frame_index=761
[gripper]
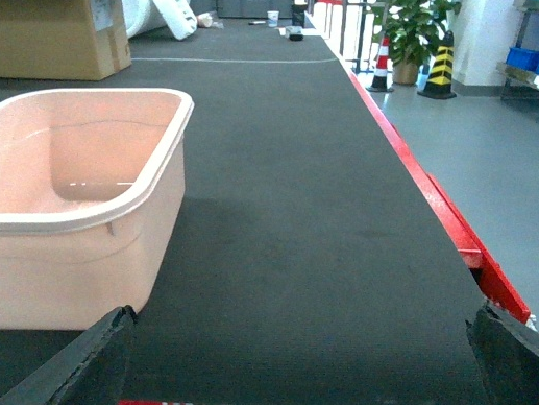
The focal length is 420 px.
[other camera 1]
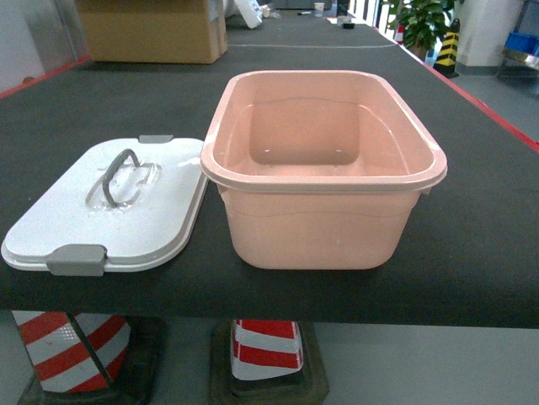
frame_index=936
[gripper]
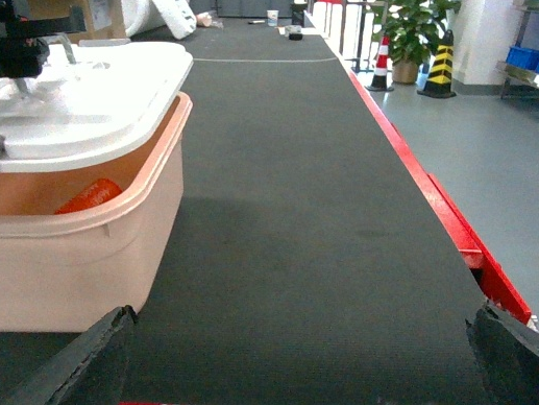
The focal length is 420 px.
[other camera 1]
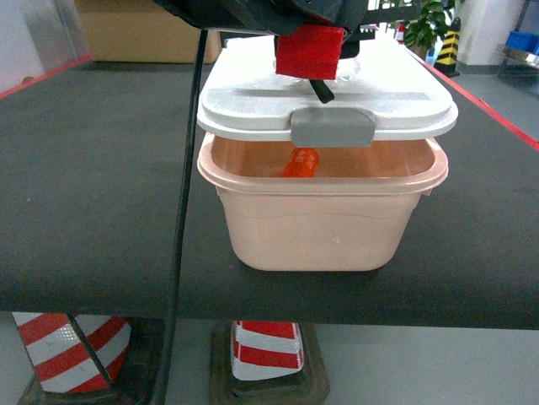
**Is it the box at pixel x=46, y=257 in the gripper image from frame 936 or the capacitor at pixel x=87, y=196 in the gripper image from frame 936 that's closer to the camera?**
box

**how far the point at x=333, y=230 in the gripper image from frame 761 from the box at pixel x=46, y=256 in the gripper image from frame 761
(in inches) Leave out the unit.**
13.7

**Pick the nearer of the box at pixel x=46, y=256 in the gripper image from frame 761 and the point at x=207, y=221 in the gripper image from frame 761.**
box at pixel x=46, y=256 in the gripper image from frame 761

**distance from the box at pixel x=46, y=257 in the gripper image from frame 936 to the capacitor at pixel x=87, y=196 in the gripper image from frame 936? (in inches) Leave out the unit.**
8.1

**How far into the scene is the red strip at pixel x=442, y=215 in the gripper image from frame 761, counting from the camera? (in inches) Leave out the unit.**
23.5

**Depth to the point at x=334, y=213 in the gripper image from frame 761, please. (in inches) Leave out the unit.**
23.3

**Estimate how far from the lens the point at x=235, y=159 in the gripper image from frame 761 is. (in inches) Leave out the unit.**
30.1

